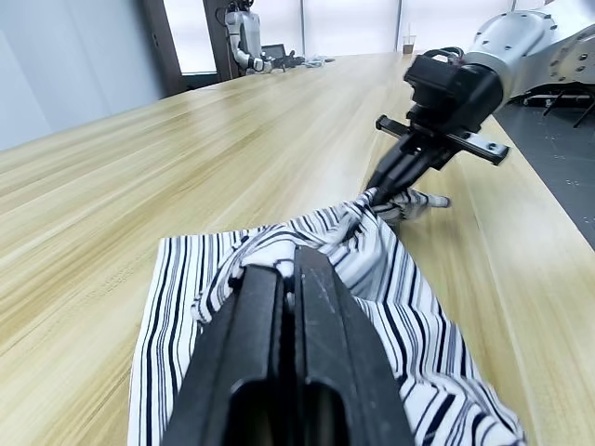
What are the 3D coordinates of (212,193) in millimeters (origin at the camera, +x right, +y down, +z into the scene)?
(-133, -68, 428)

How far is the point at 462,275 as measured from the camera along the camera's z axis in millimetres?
261

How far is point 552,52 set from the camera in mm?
220

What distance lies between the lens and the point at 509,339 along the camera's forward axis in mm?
206

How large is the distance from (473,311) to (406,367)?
0.10 m

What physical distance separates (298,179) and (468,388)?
355 mm

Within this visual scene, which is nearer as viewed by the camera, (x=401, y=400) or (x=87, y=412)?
(x=401, y=400)

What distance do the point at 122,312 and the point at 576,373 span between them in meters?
0.35

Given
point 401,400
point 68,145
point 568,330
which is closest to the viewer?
point 401,400

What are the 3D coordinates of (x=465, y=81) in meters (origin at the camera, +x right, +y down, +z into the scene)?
(0.111, -0.106, 0.189)

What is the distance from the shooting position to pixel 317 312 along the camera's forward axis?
6.5 centimetres

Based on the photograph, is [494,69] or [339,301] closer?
[339,301]

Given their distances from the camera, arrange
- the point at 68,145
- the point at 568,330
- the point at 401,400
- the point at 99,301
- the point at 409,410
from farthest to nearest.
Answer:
the point at 68,145, the point at 99,301, the point at 568,330, the point at 409,410, the point at 401,400

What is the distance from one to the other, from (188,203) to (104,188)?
0.582ft

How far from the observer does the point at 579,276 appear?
0.830 ft

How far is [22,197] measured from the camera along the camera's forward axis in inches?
18.00

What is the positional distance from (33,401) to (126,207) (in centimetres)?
27.8

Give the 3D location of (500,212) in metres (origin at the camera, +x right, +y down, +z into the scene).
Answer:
(0.245, -0.032, 0.344)

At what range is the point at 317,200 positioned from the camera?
39.1cm

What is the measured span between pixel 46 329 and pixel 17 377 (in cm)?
4.4

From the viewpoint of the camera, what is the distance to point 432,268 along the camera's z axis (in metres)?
0.27

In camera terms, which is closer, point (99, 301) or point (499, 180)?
point (99, 301)

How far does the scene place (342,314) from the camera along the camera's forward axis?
0.07 metres
